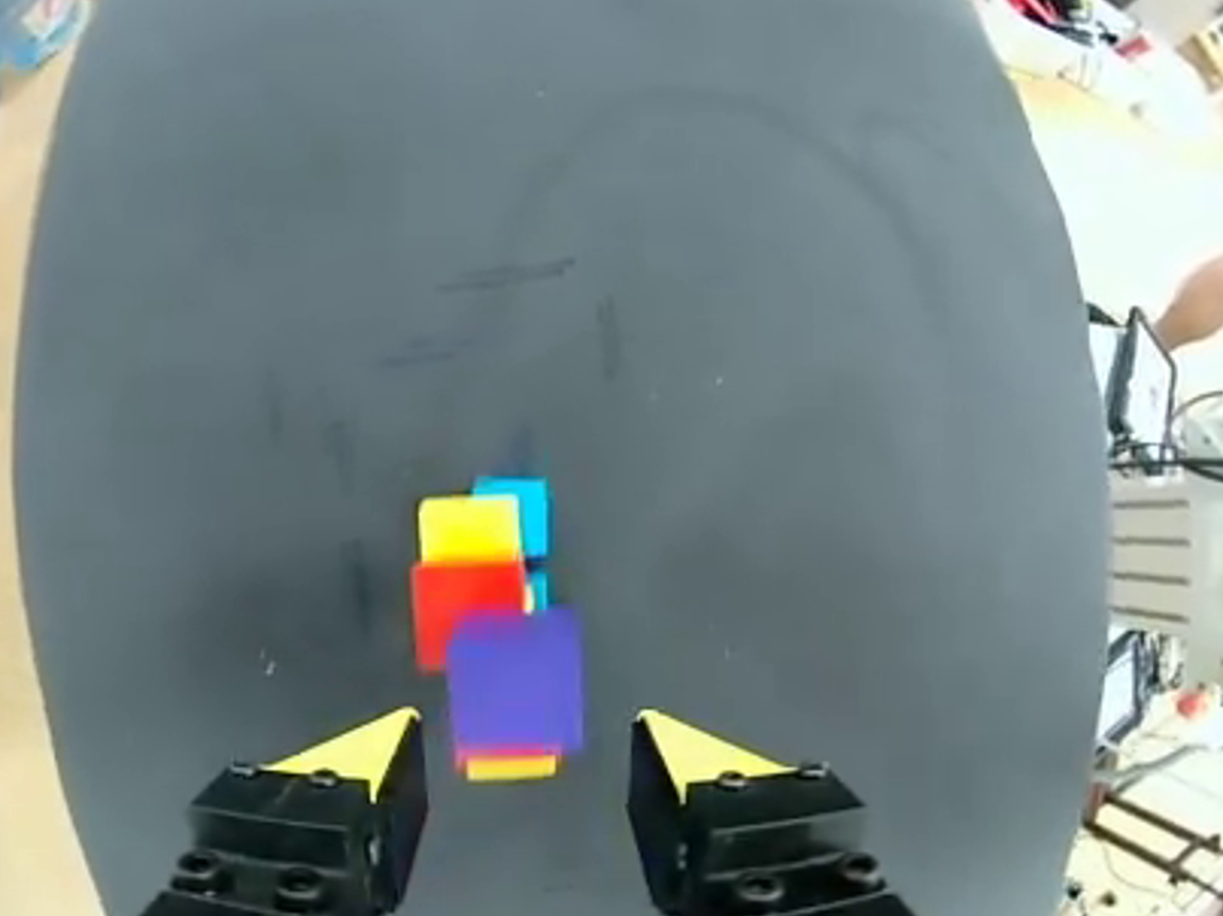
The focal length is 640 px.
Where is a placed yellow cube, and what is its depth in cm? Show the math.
Location: (465, 526)
Edge pixels: (417, 529), (520, 529)
Span in the image = 520 − 417 = 103 px
True span ≈ 3.3 cm
Distance = focal length × true span ÷ span in the image = 640 × 3.3 ÷ 103 = 20.5 cm
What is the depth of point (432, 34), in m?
0.302
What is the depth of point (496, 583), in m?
0.171
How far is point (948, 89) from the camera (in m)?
0.302
